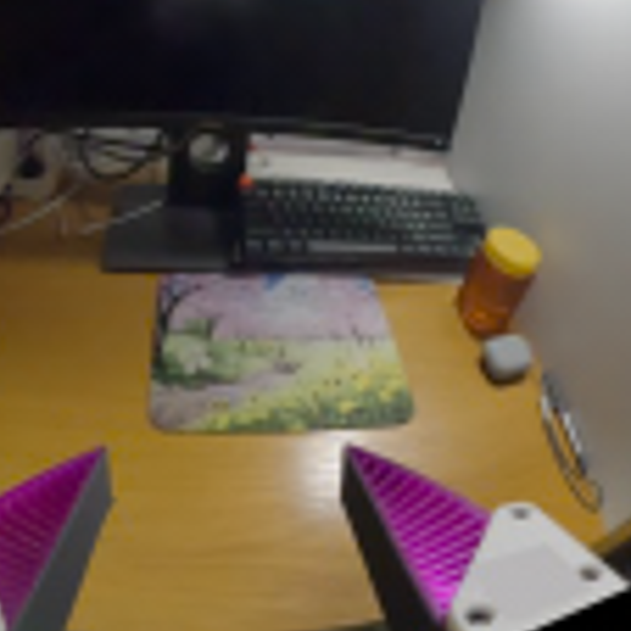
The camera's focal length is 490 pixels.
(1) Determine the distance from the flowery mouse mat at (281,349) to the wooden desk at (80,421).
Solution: 8.7 inches
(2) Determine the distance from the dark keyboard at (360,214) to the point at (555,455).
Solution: 15.4 inches
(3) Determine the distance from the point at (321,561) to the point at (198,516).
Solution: 4.4 inches
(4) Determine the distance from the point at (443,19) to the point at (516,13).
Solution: 7.7 inches
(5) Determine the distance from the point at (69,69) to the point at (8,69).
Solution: 2.7 inches
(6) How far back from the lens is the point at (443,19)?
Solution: 17.0 inches
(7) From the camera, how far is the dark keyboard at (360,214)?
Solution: 24.7 inches
